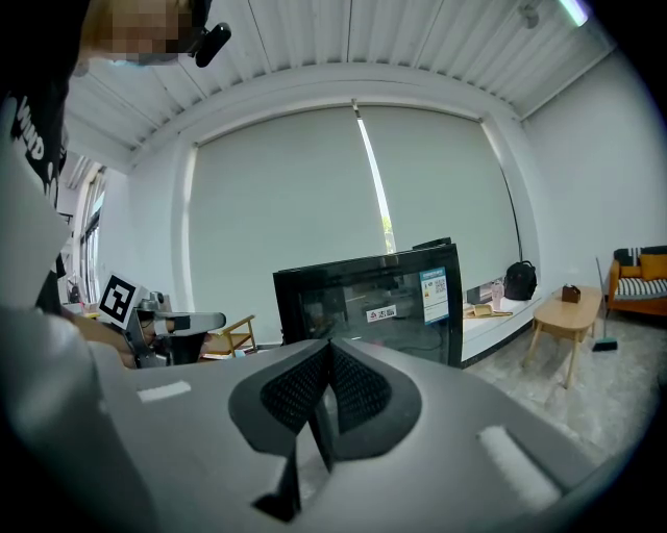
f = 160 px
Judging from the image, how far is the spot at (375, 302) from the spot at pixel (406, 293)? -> about 66 mm
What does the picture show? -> A fisheye view over a gripper's closed dark fingers shows a white room with large pale window blinds, a black glass-fronted object, a wooden table, an orange sofa and part of a person at the left.
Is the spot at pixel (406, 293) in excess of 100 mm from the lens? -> yes
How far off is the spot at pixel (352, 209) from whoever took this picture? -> about 1175 mm
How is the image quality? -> It is fairly clear and evenly lit, with strong fisheye distortion and dark corners.
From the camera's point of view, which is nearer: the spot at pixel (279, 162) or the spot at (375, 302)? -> the spot at (375, 302)
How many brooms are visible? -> One broom
